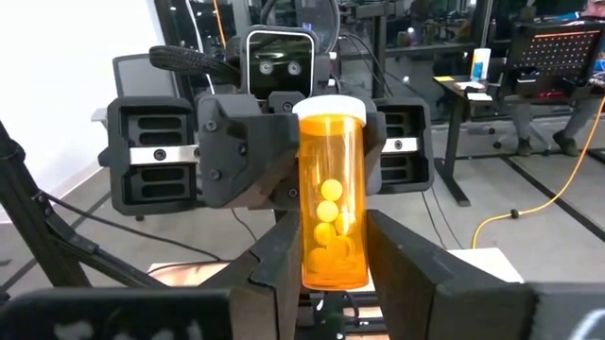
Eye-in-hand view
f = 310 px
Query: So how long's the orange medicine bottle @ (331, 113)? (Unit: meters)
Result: 0.06 m
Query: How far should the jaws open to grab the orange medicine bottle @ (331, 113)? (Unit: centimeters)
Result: 2 cm
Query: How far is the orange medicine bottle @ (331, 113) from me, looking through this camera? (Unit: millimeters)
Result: 106 mm
